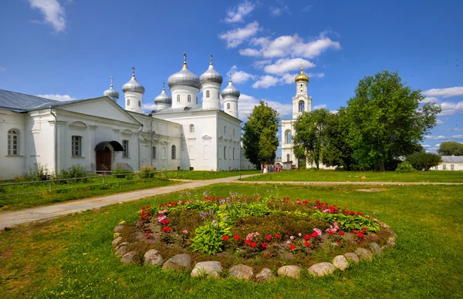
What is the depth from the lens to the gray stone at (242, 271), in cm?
409.0
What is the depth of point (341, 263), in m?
4.344
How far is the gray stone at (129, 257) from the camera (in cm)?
471.1
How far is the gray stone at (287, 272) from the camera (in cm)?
409.8
